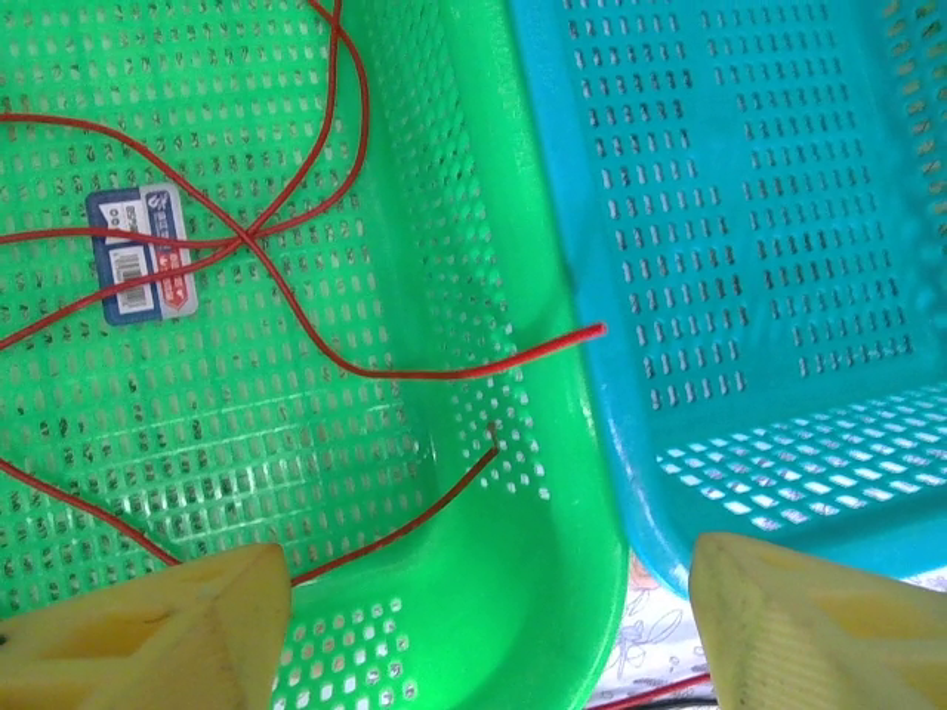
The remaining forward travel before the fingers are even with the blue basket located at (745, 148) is 23.5 cm.
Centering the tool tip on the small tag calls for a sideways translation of 13.6 cm left.
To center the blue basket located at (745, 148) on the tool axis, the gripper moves 13.1 cm right and 4.0 cm up.
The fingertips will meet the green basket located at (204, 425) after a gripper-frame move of 11.1 cm left, 5.3 cm down and 12.4 cm forward.
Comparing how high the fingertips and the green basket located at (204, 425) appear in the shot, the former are lower.
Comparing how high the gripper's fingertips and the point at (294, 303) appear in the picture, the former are lower.
